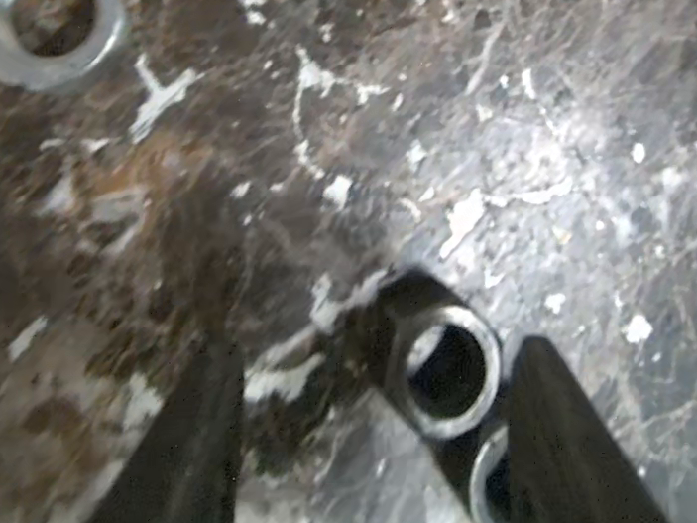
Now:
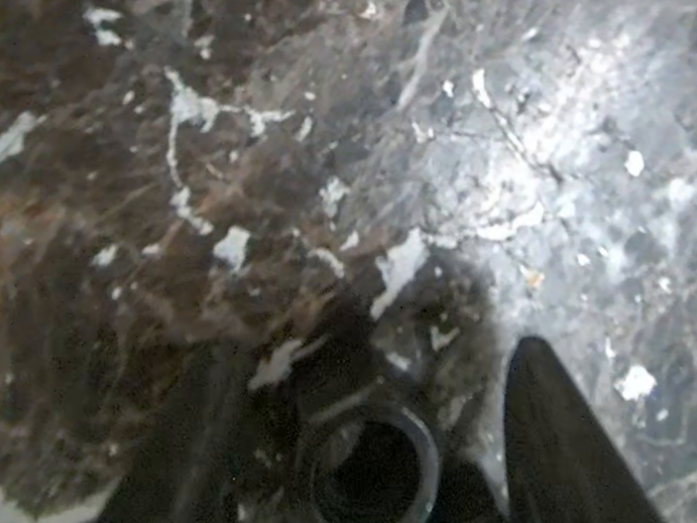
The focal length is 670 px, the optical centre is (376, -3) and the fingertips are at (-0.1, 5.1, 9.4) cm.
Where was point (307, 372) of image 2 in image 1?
[391, 297]
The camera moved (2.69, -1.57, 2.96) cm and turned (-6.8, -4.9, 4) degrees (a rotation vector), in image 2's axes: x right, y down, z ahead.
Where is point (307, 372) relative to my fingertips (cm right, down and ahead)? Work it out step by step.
Match in image 1: (391, 297)
Lens distortion: small
With the camera's turn undone = (391, 297) rotated by (6.8, 4.9, -4) degrees = (464, 204)
Disparity in y = 204 - 372 = -168 px
Pixels from centre = 204 - (-3) = 207 px
Depth = (focal length · move down - pixels from centre · move ahead) / disparity = (670 · (-1.57) - 207 · 2.96) / (-168) = (-1051.9 - 612.72) / (-168) = -1664.62 / (-168) = 9.9 cm
Right of the camera ≈ -1.0 cm
Down from the camera ≈ 5.2 cm
Offset = (right, down, depth) - fingertips = (-1.0, 5.2, 9.9) - (-0.1, 5.1, 9.4) = (-0.9, 0.1, 0.5) cm
Is that point where the fingertips would close? yes
